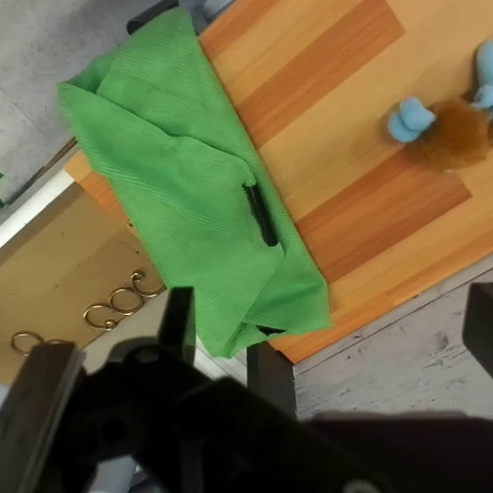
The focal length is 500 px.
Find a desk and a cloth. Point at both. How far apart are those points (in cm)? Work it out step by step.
Desk: pixel (323, 61), depth ≈ 29.7 cm
Cloth: pixel (197, 158), depth ≈ 32.1 cm
Offset across the image ≈ 9.4 cm
Depth offset = 32.1 − 29.7 = 2.4 cm
Distance = √(offset across the image² + depth offset²) = √(9.4² + 2.4²) = 9.7 cm
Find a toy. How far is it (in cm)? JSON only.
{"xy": [452, 136], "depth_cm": 29.3}
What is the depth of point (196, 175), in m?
0.326
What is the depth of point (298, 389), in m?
0.418
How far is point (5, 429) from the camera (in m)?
0.089
